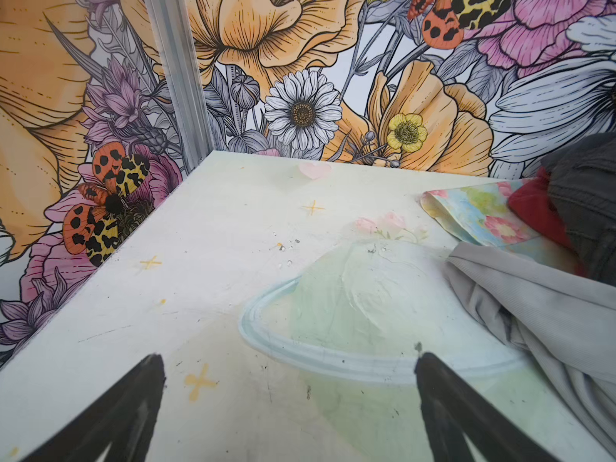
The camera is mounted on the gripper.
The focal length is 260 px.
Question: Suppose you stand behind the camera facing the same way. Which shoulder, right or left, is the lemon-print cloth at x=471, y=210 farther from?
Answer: left

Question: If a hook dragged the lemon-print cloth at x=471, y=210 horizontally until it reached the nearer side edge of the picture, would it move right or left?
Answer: right

